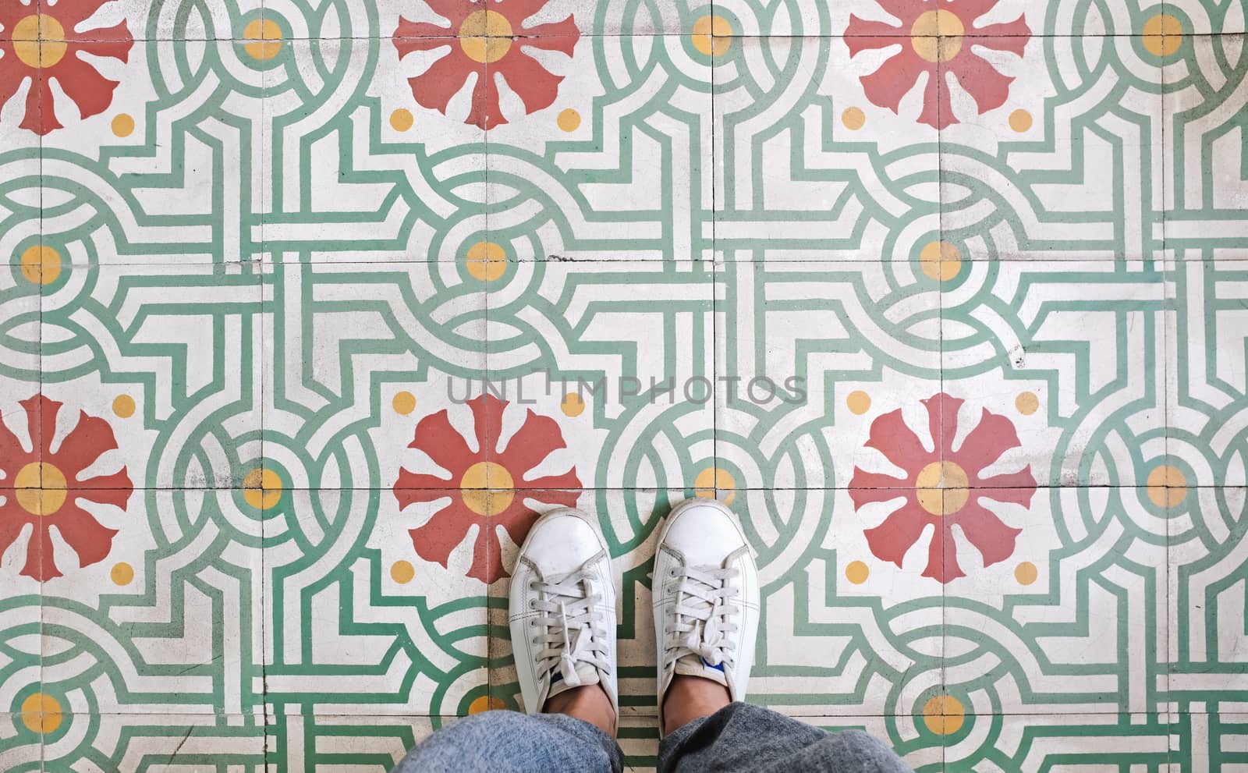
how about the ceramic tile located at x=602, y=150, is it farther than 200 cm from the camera no
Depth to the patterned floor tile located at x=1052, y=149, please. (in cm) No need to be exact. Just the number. 81
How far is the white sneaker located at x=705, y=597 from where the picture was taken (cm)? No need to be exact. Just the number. 80
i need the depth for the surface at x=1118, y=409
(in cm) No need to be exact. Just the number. 82
